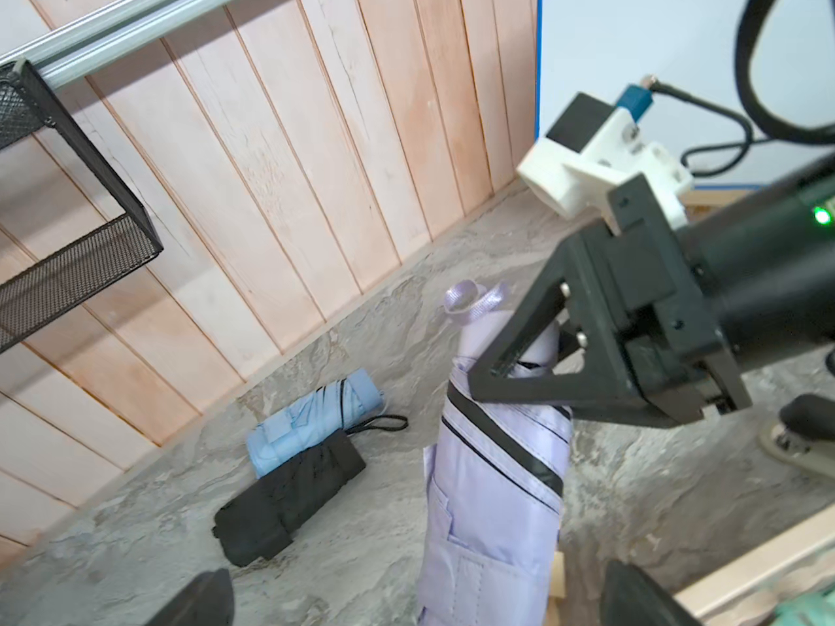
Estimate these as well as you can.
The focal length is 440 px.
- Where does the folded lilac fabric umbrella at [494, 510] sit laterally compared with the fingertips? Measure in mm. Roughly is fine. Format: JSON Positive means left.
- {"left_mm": -33}
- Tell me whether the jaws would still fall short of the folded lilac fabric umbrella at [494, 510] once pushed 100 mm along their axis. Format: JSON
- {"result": false}
